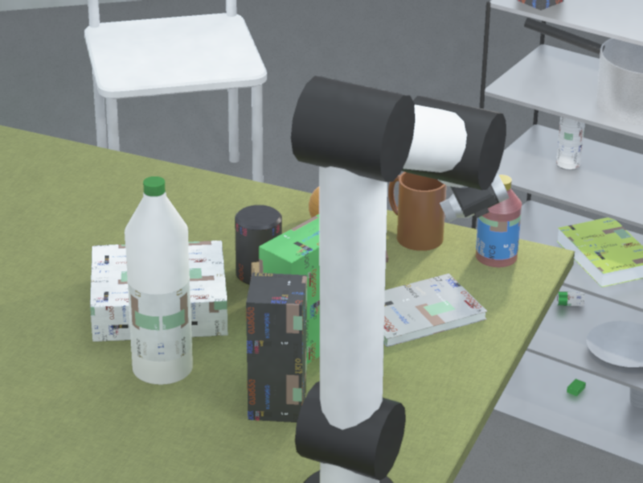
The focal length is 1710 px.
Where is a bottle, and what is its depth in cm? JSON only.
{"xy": [500, 231], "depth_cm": 271.2}
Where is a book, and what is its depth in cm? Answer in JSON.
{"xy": [427, 309], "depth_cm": 261.4}
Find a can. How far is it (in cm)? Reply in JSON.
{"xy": [253, 235], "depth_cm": 264.0}
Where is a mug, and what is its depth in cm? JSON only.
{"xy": [419, 211], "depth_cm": 275.0}
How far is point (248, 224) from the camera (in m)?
2.641
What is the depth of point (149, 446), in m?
2.346
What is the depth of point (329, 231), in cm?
196.2
